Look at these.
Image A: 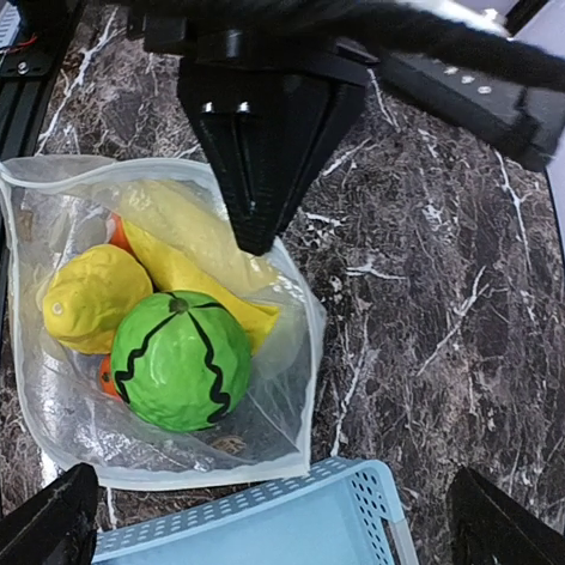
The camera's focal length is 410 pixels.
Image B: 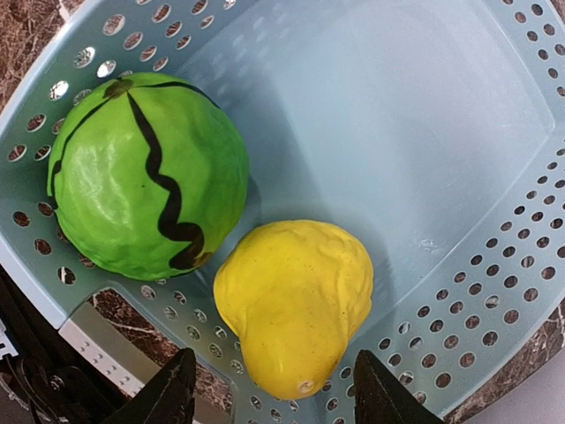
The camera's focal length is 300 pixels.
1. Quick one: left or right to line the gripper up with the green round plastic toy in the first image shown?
left
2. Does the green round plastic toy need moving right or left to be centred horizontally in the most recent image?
right
